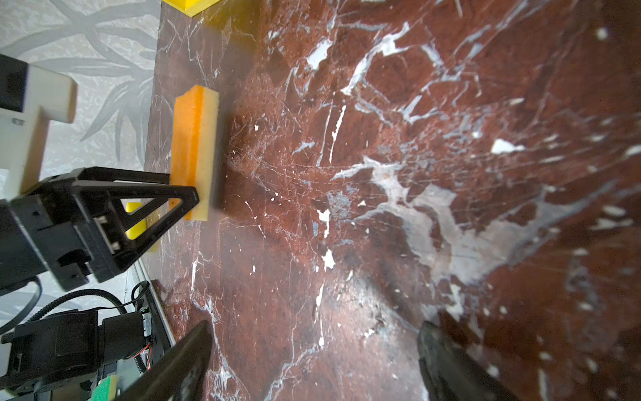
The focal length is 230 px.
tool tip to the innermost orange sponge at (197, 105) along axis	0.16 m
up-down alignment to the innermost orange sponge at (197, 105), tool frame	Up 0.07 m
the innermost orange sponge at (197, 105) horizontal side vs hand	Left
